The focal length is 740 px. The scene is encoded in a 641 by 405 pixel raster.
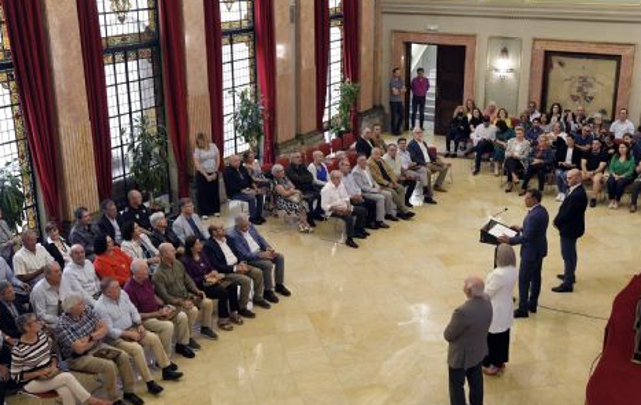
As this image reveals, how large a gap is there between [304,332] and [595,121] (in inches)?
314

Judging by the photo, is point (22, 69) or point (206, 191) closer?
point (22, 69)

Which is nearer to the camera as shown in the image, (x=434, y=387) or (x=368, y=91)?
(x=434, y=387)

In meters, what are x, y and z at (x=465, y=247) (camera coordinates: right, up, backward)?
(2.06, -0.64, -10.50)

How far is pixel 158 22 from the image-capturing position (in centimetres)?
1089

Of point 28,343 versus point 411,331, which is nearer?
point 28,343

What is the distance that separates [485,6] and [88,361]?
11469 millimetres

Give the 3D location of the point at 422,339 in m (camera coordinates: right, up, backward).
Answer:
(1.10, -1.48, -8.04)

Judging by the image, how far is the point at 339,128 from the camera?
593 inches

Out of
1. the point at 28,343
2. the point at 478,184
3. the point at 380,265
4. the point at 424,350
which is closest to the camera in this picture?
the point at 28,343

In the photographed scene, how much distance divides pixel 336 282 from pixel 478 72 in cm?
811

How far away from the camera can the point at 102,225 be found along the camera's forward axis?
916cm

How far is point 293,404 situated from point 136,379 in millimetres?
1604

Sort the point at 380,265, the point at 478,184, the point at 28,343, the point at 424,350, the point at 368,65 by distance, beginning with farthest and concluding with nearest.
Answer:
the point at 368,65 → the point at 478,184 → the point at 380,265 → the point at 424,350 → the point at 28,343

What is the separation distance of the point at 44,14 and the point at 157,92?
2.55 meters

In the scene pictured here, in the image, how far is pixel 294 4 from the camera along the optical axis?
13.4m

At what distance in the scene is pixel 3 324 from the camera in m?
7.09

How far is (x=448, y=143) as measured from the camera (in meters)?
15.1

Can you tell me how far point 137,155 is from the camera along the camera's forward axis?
1044 centimetres

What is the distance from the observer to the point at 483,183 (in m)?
13.5

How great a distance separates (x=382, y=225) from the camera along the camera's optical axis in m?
11.3

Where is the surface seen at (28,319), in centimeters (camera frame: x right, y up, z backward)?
(-248, -99, -639)

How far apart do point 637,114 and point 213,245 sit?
9764 mm
